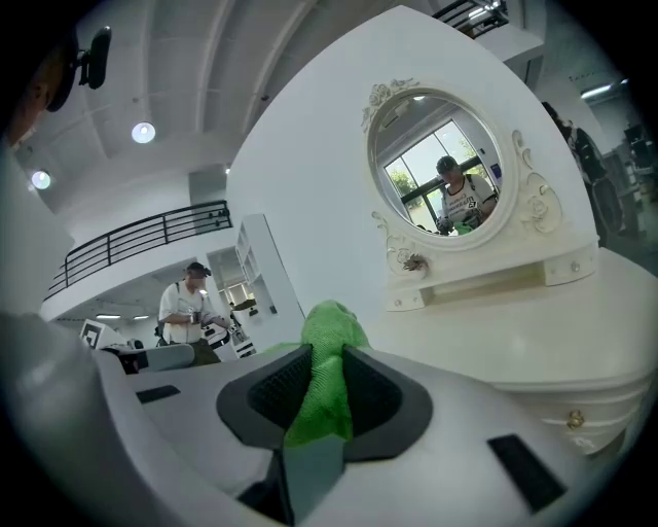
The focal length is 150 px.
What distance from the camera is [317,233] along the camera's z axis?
1036mm

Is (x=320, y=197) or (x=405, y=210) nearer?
(x=405, y=210)

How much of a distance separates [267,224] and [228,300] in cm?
222.1

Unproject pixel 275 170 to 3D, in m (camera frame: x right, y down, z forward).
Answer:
(-0.489, -0.867, 1.222)

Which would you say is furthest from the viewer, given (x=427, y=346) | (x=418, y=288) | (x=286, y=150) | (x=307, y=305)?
(x=307, y=305)

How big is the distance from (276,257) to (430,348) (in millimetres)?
1549

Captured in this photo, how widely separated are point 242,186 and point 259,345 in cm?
222.5

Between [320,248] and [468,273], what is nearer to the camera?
[468,273]

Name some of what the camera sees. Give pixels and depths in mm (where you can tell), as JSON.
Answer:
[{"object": "green cloth", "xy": [325, 387], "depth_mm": 92}, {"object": "tabletop", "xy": [534, 330]}]

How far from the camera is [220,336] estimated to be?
2008 mm

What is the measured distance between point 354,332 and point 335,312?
22mm

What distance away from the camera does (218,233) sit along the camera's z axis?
2.99 m

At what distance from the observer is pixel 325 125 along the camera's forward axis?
70.1 centimetres

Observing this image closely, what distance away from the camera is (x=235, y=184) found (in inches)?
91.70

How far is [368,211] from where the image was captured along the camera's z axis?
2.317 ft

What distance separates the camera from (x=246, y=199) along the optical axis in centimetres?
203.0

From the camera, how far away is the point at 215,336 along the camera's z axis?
76.73 inches

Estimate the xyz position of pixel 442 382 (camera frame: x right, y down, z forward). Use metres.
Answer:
(0.051, 0.052, 0.051)
